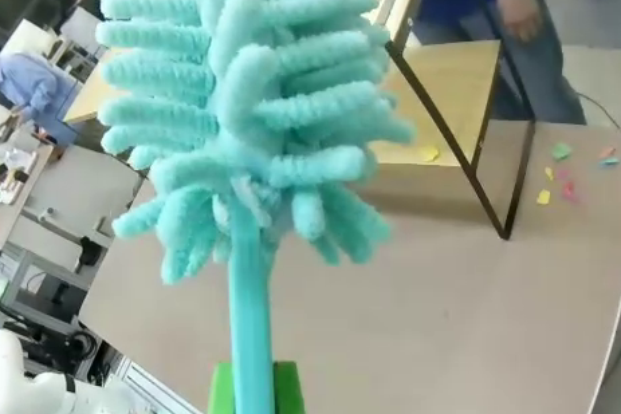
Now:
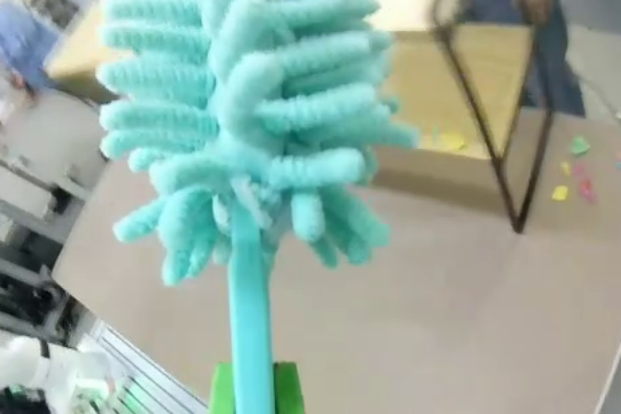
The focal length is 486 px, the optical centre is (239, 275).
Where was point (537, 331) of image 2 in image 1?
[529, 332]
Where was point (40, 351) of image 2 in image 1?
[66, 386]
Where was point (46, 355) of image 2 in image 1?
[71, 390]
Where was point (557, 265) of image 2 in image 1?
[545, 267]
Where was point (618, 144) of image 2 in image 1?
[601, 143]
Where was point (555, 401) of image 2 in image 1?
[551, 398]
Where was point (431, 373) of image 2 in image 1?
[428, 381]
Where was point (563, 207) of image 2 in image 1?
[548, 210]
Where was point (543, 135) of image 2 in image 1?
[527, 146]
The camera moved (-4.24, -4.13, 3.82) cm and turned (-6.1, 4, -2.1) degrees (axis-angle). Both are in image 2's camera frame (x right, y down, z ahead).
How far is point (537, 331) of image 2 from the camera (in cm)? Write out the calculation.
In image 1: (529, 332)
Lens distortion: too large to triangulate
Estimated depth: about 48.7 cm
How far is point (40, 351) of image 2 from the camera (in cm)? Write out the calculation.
In image 1: (66, 386)
Lens distortion: too large to triangulate
Estimated depth: about 101.1 cm
